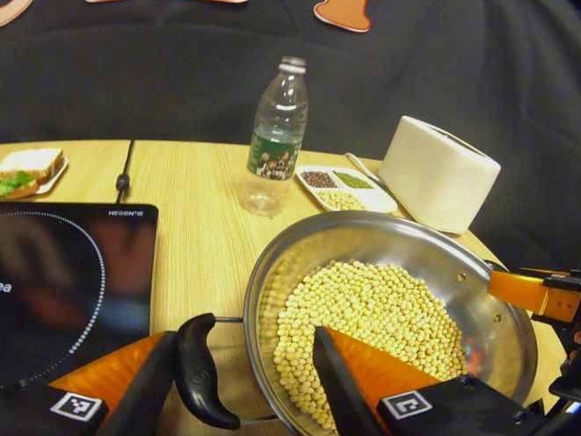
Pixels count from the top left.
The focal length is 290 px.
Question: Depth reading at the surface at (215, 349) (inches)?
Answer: 7.6

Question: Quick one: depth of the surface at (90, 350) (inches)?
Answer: 4.6

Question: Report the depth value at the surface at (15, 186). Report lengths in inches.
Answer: 9.5

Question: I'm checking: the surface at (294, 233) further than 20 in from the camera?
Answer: no

